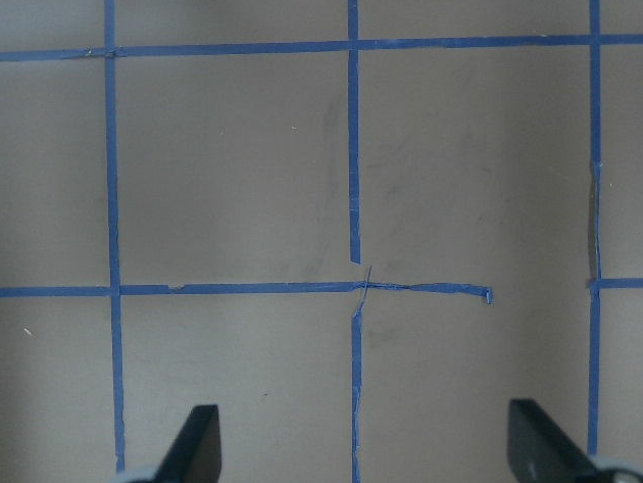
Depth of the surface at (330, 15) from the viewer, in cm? 46.4
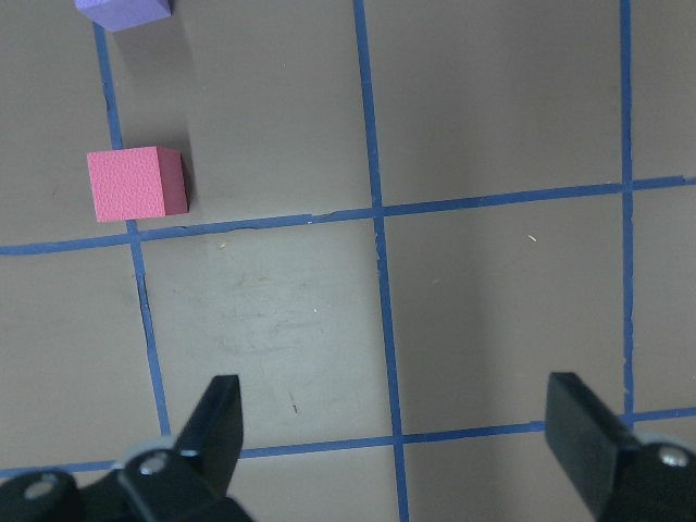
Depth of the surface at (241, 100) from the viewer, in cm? 47.6
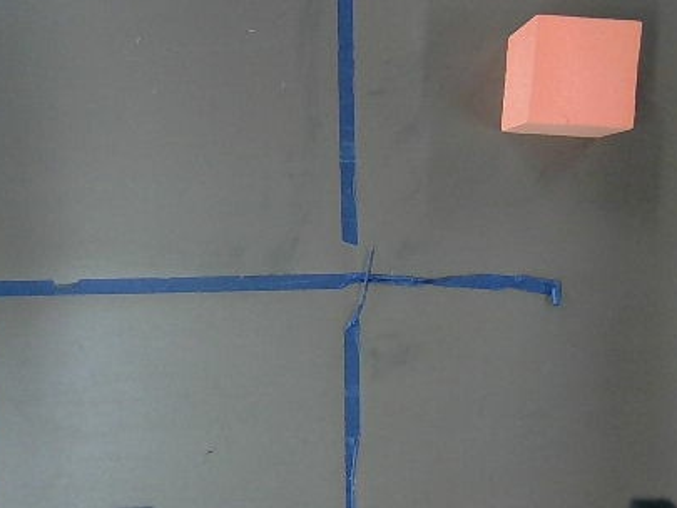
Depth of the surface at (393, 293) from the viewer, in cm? 49.9
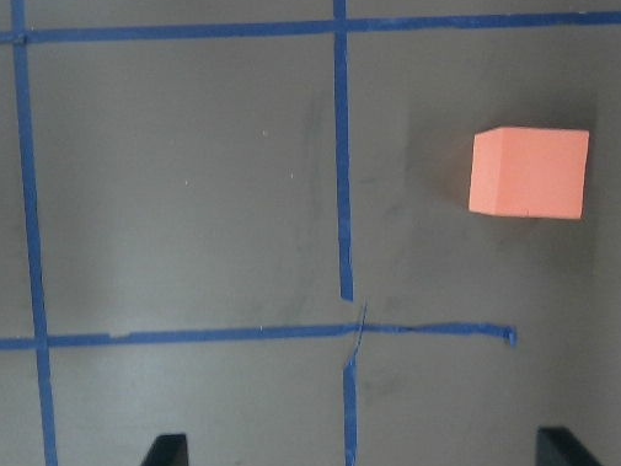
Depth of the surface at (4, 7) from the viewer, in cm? 43.1
